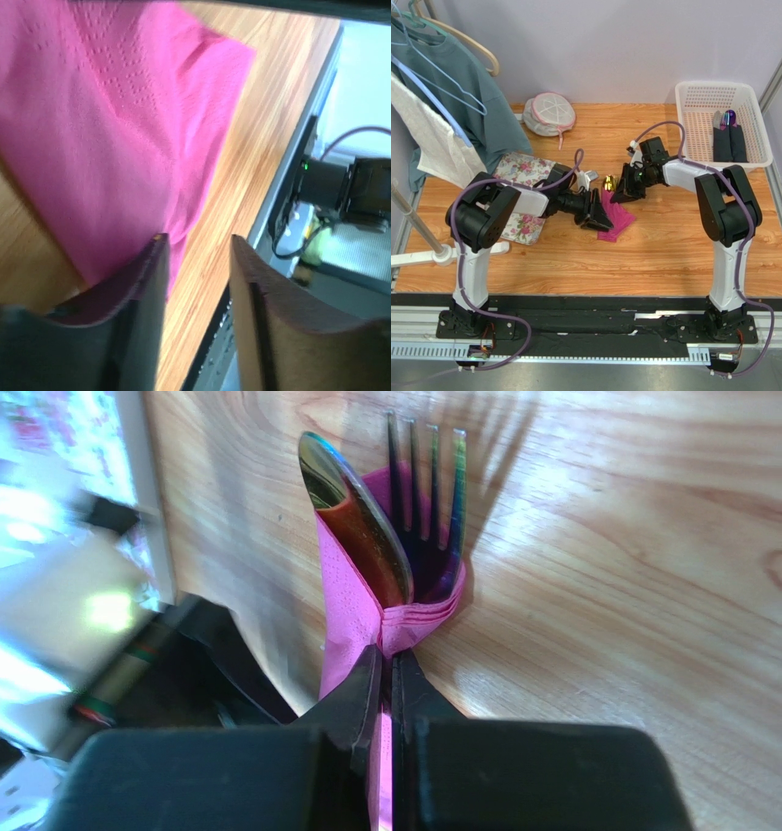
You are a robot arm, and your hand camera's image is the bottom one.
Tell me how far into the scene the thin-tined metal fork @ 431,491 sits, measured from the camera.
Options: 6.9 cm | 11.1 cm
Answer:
11.1 cm
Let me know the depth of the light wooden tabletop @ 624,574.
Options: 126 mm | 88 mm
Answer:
88 mm
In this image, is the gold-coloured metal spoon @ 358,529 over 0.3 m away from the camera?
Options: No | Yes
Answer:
No
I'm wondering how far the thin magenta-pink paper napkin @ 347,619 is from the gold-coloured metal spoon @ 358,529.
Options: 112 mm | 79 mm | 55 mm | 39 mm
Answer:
39 mm
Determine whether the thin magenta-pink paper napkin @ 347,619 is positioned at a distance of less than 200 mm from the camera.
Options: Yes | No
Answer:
Yes
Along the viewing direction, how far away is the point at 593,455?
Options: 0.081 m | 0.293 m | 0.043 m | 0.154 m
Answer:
0.081 m
